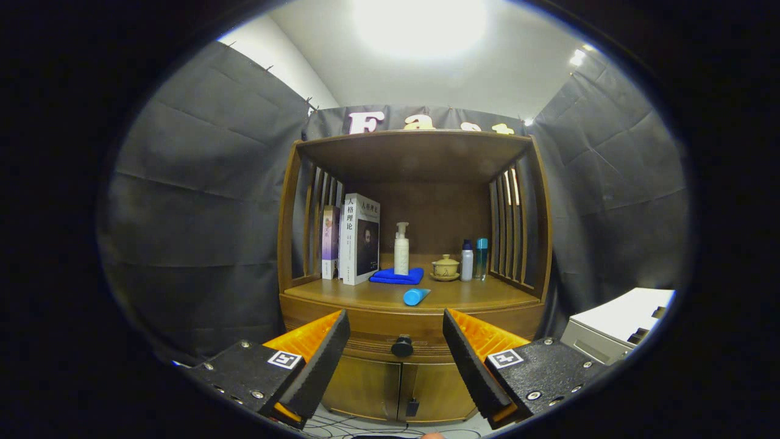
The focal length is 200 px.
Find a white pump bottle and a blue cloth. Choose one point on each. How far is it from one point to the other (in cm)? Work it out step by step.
White pump bottle: at (402, 242), depth ≈ 55.9 cm
Blue cloth: at (382, 276), depth ≈ 51.1 cm
Gap in the image plane ≈ 11.1 cm
Depth gap = 55.9 - 51.1 = 4.8 cm
Distance = sqrt(gap in the image plane^2 + depth gap^2) = sqrt(11.1^2 + 4.8^2) = 12.1 cm
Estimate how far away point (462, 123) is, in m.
1.028
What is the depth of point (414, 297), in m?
0.321
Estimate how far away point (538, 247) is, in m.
0.308
